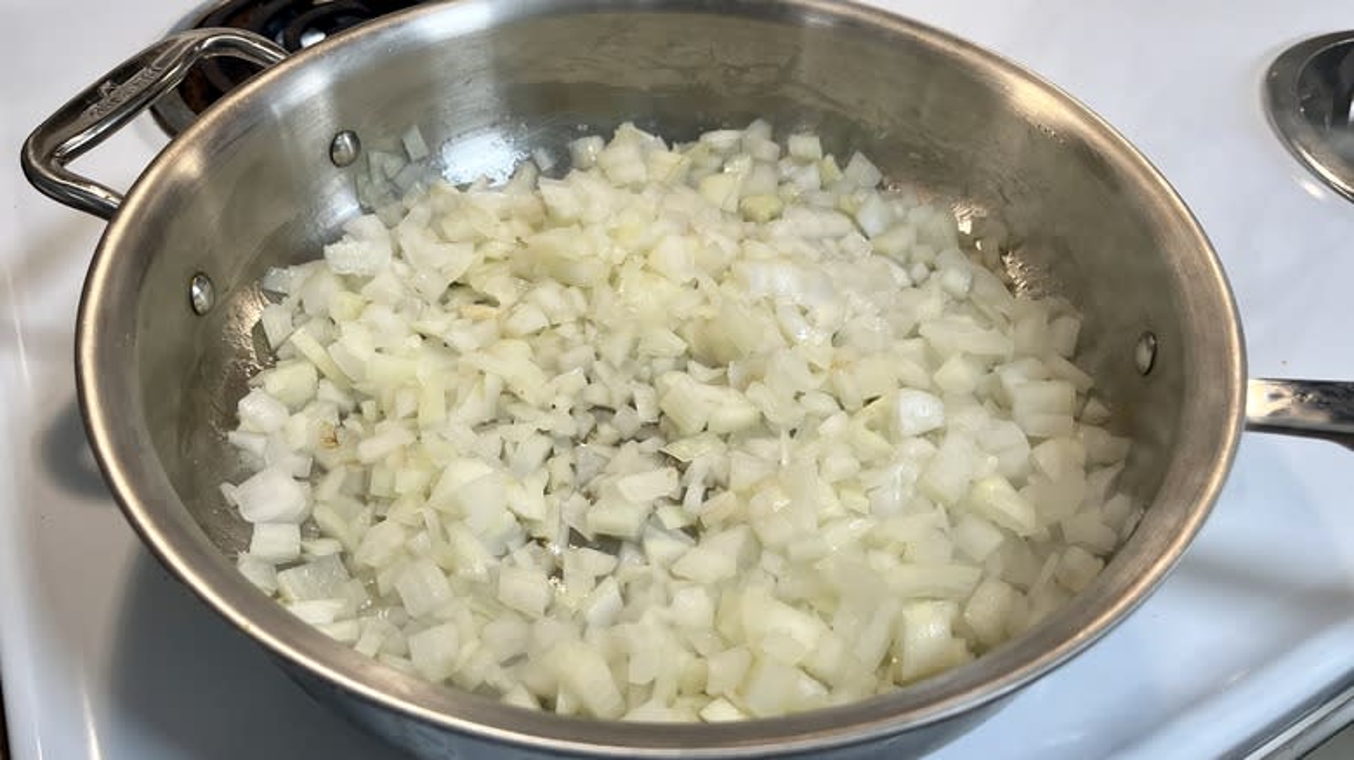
Question: Give me the range from the camera to the pan handle at pixel [120, 110]. Answer in cm. A rough figure will do. Number only.
Answer: 59

Question: How far is point [834, 396] from where the picture was taken (cm)? A rough figure will do. Number only.
Answer: 64

Question: Next: point [1334, 538] or point [101, 349], which is closer to the camera?
Answer: point [101, 349]

Question: Estimate how far from the lens point [830, 302] is. Answer in cm. A rough figure will do. Number only.
Answer: 66

